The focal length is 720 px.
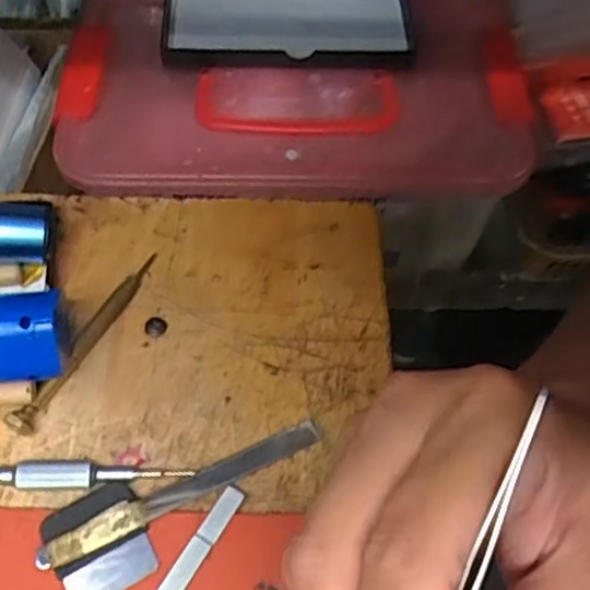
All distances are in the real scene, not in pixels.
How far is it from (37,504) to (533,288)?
1.382 feet

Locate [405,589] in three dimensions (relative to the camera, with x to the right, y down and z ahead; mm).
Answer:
(22, 59, 150)

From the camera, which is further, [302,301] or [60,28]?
[60,28]

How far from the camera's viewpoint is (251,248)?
0.377 meters

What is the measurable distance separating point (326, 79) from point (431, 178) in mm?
99

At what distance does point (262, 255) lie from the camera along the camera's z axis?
1.232ft

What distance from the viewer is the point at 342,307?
363 millimetres

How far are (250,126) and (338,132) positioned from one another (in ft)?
0.187

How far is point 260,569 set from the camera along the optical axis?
29.2 cm

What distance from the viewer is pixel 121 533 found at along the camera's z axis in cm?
29.1

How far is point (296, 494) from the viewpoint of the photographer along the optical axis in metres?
0.316

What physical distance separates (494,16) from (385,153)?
0.518 ft

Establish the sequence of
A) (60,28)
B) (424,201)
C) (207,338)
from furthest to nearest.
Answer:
(60,28), (424,201), (207,338)

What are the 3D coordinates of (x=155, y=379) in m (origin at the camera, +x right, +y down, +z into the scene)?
(-0.066, 0.040, 0.339)

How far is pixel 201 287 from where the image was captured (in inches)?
14.36

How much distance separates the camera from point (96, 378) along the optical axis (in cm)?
33.9

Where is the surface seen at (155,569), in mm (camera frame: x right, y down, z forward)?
(-56, 109, 290)

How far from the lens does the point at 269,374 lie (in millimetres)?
343

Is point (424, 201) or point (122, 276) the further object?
point (424, 201)

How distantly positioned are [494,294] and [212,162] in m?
0.263

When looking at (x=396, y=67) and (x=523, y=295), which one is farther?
(x=523, y=295)

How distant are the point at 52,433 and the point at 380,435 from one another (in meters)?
0.193

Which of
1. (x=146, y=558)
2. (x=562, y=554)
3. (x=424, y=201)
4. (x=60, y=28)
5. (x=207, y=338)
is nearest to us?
(x=562, y=554)
